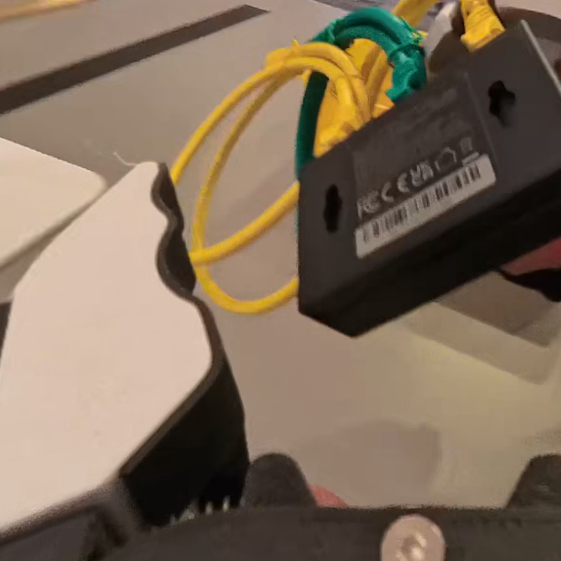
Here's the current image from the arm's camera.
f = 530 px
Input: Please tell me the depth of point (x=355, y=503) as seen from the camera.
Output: 31.0 cm
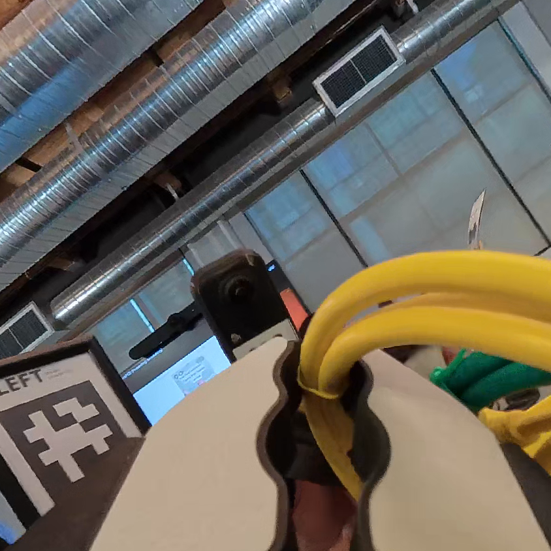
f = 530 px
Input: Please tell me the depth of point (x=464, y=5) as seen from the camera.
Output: 459.2 cm
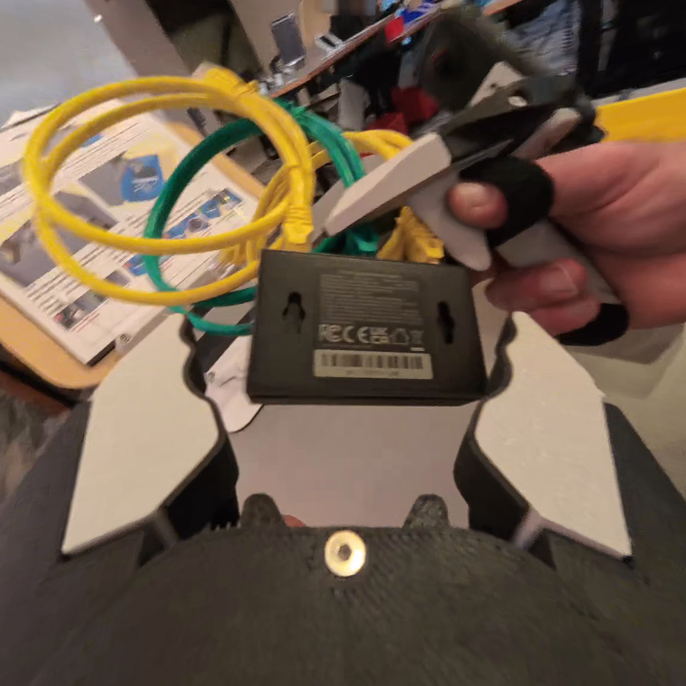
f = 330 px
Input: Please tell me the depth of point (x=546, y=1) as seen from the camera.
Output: 123.3 cm
